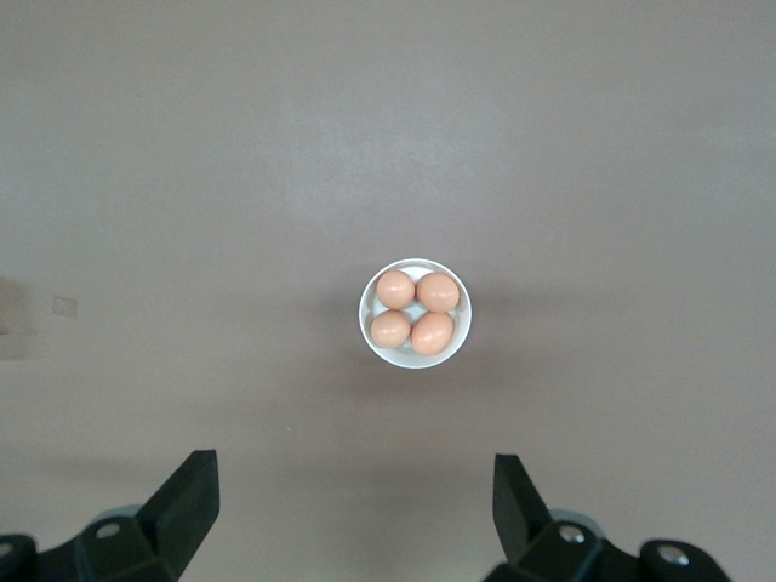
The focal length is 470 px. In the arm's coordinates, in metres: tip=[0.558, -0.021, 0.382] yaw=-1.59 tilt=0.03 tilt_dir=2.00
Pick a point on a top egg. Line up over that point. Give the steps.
Top egg: pixel (394, 290)
Going straight down, the gripper lands at: (386, 307)
Offset right in the picture ≈ 0.009 m
Offset up in the picture ≈ 0.019 m
Picture right, in the arm's axes = (cos(yaw), sin(yaw)) = (cos(-1.59), sin(-1.59)) = (-0.019, -1.000)
Picture up, in the arm's axes = (-sin(yaw), cos(yaw)) = (1.000, -0.019)
Move = offset right × picture right + offset up × picture up = 0.009 × (-0.019, -1.000) + 0.019 × (1.000, -0.019) = (0.019, -0.009) m
Target = tip + move = (0.558, -0.021) + (0.019, -0.009) = (0.577, -0.030) m
Length of the move = √(0.019² + (-0.009)²) = 0.021 m
Lined up before moving (within 0.02 m)? 0.021 ≥ 0.02, so no
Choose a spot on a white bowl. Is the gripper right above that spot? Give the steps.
White bowl: pixel (403, 357)
Going straight down, the gripper lands at: (386, 307)
Offset right in the picture ≈ 0.017 m
Offset up in the picture ≈ -0.057 m
Picture right, in the arm's axes = (cos(yaw), sin(yaw)) = (cos(-1.59), sin(-1.59)) = (-0.019, -1.000)
Picture up, in the arm's axes = (-sin(yaw), cos(yaw)) = (1.000, -0.019)
Move = offset right × picture right + offset up × picture up = 0.017 × (-0.019, -1.000) + (-0.057) × (1.000, -0.019) = (-0.057, -0.016) m
Target = tip + move = (0.558, -0.021) + (-0.057, -0.016) = (0.501, -0.037) m
Length of the move = √((-0.057)² + (-0.016)²) = 0.059 m
Lined up (within 0.02 m)? 0.059 ≥ 0.02, so no
